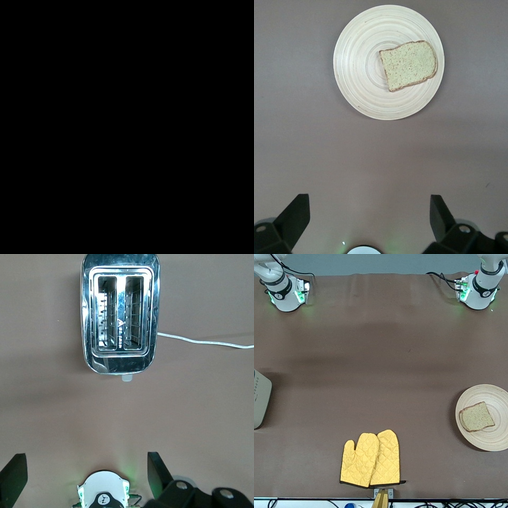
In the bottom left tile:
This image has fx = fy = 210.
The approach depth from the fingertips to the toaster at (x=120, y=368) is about 0.278 metres.
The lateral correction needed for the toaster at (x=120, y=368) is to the right.
